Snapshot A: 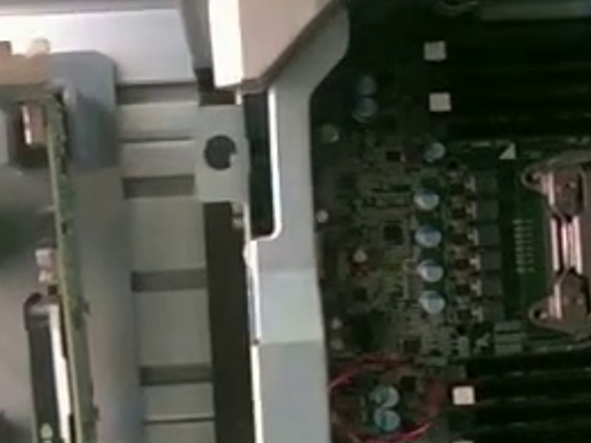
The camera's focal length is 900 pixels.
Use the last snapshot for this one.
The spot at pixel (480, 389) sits 358mm from the camera.
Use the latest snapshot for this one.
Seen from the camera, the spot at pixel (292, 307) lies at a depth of 217mm.
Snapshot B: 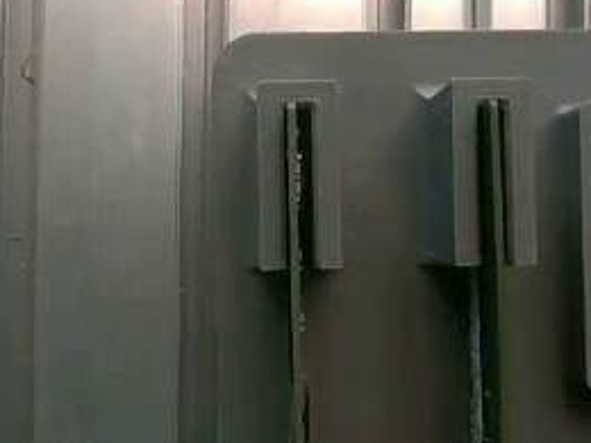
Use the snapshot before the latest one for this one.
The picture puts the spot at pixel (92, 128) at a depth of 370mm.
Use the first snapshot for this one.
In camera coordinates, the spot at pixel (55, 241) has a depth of 294mm.
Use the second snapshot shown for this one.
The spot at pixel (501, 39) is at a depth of 194mm.
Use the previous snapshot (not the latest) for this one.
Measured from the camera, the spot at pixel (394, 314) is 362mm away.
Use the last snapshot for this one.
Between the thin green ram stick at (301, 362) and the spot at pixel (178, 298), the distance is 35mm.
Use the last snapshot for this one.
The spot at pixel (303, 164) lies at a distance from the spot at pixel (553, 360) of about 69mm.
